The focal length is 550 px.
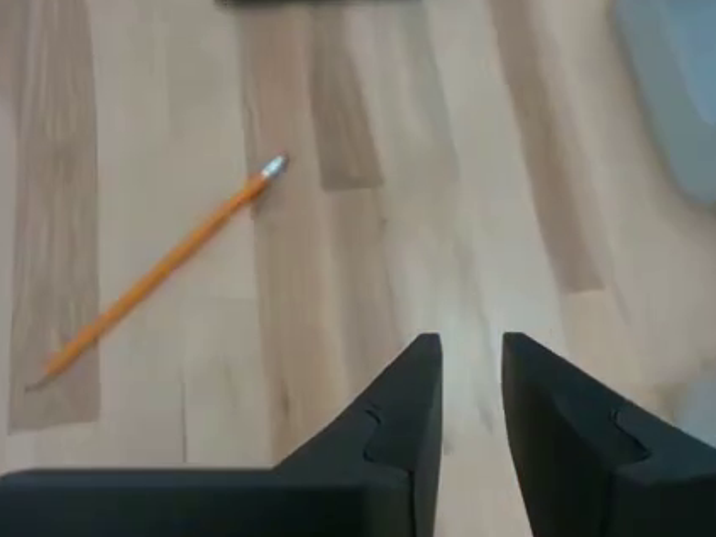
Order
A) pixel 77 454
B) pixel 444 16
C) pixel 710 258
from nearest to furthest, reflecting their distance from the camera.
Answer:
pixel 77 454 < pixel 710 258 < pixel 444 16

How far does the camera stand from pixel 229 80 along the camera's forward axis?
36.3cm

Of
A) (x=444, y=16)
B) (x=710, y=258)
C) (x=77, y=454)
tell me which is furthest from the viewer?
(x=444, y=16)

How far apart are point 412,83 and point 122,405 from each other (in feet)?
0.851

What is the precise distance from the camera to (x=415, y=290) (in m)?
0.325

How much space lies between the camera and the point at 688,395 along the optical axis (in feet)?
1.005

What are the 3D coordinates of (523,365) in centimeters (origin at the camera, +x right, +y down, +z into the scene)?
(2.7, 1.6, 8.7)

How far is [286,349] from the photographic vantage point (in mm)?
316

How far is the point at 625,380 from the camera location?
1.014ft

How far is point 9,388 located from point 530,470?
0.313 meters

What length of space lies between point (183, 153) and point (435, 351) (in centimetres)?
29.4

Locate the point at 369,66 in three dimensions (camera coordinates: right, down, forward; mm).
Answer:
(9, -135, 365)

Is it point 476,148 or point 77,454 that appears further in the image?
point 476,148

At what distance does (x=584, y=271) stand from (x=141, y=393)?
26.5 cm

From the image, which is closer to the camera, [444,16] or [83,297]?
[83,297]

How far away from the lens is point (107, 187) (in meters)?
0.344

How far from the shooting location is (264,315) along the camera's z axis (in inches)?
12.66

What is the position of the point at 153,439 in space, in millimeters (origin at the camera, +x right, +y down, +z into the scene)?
(-107, 90, 305)

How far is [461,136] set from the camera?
13.81 inches

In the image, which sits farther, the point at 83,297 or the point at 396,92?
the point at 396,92

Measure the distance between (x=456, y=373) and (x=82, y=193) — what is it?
0.802ft

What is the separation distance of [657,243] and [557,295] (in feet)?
0.255

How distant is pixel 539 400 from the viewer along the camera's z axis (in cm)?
7.8
